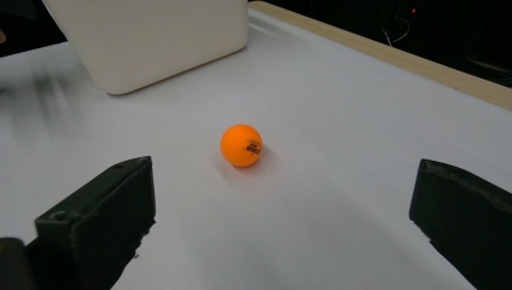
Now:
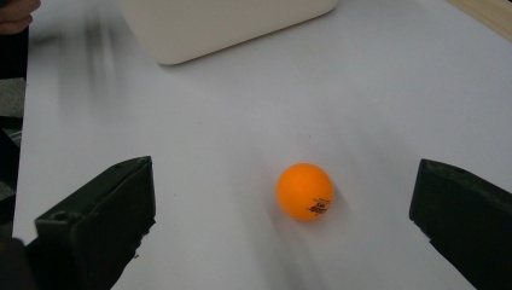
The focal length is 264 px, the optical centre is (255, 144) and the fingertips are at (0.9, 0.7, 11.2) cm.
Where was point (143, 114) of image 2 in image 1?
[99, 130]
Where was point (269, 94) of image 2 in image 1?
[206, 101]
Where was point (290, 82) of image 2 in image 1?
[221, 92]
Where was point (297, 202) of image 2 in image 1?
[236, 146]
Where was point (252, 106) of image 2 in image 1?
[194, 110]
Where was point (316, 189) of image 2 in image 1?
[247, 133]
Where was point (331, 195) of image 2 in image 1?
[260, 142]
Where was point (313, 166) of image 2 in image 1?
[244, 124]
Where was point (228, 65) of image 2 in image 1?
[170, 89]
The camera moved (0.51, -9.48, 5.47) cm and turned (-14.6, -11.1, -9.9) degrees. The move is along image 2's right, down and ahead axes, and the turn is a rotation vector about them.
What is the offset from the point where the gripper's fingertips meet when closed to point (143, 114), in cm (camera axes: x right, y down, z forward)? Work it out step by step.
Same point in image 1: (99, 130)
Lens distortion: small
Corrected for the turn = (99, 130) rotated by (14.6, 11.1, 9.9) degrees = (165, 43)
Shift in y = 43 - 114 = -71 px
Pixels from centre = 43 - 144 = -101 px
Depth = (focal length * move down - pixels from centre * move ahead) / shift = (264 * (-9.48) - (-101) * 5.47) / (-71) = (-2502.72 - (-552.47)) / (-71) = -1950.25 / (-71) = 27.5 cm
Right of the camera: about -11.8 cm
Down from the camera: about -3.2 cm
Offset = (right, down, depth) - fingertips = (-11.8, -3.2, 27.5) - (0.9, 0.7, 11.2) = (-12.7, -3.9, 16.3) cm
Is that point where the fingertips would close? no
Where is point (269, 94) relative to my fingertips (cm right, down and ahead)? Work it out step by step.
Same point in image 1: (206, 101)
Lens distortion: small
Corrected for the turn = (206, 101) rotated by (14.6, 11.1, 9.9) degrees = (271, 25)
Shift in y = 25 - 94 = -69 px
Pixels from centre = 25 - 144 = -119 px
Depth = (focal length * move down - pixels from centre * move ahead) / shift = (264 * (-9.48) - (-119) * 5.47) / (-69) = (-2502.72 - (-650.93)) / (-69) = -1851.79 / (-69) = 26.8 cm
Right of the camera = (x - centre x) * depth / focal length = (269 - 255) * 26.8 / 264 = 1.4 cm
Down from the camera = (y - centre y) * depth / focal length = (94 - 144) * 26.8 / 264 = -5.1 cm
Offset = (right, down, depth) - fingertips = (1.4, -5.1, 26.8) - (0.9, 0.7, 11.2) = (0.5, -5.8, 15.6) cm
Is that point where the fingertips would close? no
